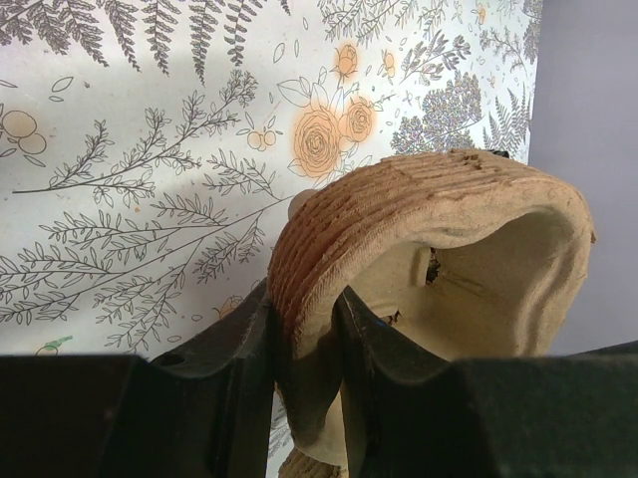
the spot at x=259, y=370 range from camera (centimeters) ... 9.2
farther target (the spot at x=426, y=252, the spot at x=230, y=74) ... spot at x=230, y=74
the spot at x=614, y=57/the spot at x=368, y=406 farther from lens ... spot at x=614, y=57
line length the spot at x=364, y=241 to the spot at x=230, y=74 (centimeters) ... 14.2
